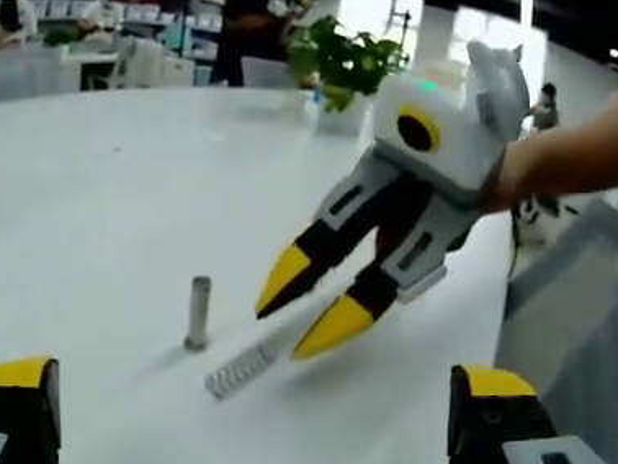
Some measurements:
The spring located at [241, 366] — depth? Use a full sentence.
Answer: The depth at the spring located at [241, 366] is 21.2 cm.
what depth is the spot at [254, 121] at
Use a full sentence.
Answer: From the lens, the spot at [254, 121] is about 87.1 cm away.
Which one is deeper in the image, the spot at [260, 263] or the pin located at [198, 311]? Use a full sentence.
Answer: Comparing the pin located at [198, 311] with the spot at [260, 263], the object at greater depth is the spot at [260, 263].
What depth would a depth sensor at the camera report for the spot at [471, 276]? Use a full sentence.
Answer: From where the picture was taken, the spot at [471, 276] is about 39.5 cm away.
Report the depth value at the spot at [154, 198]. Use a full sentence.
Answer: The range from the camera to the spot at [154, 198] is 38.7 cm.
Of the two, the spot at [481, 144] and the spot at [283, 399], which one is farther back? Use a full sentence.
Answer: Of the spot at [481, 144] and the spot at [283, 399], the more distant from the viewpoint is the spot at [283, 399].
